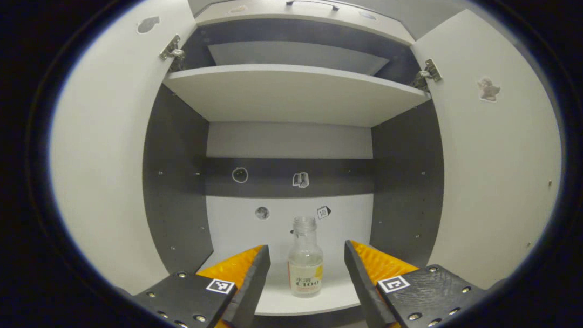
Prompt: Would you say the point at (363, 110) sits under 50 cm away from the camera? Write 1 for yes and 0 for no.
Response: 1

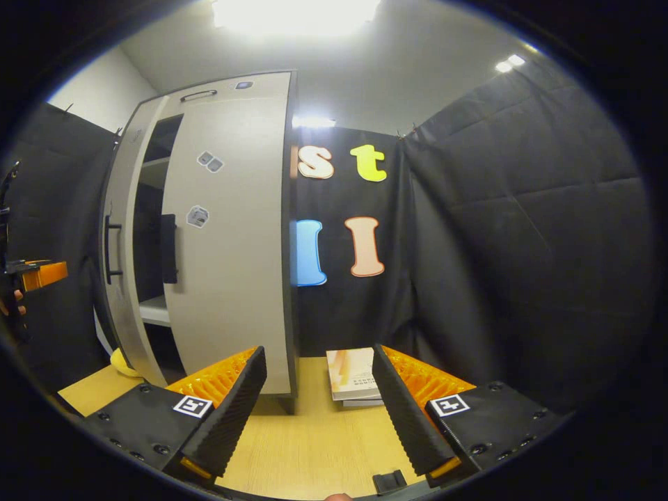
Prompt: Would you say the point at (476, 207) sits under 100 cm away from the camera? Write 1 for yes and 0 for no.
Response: 1

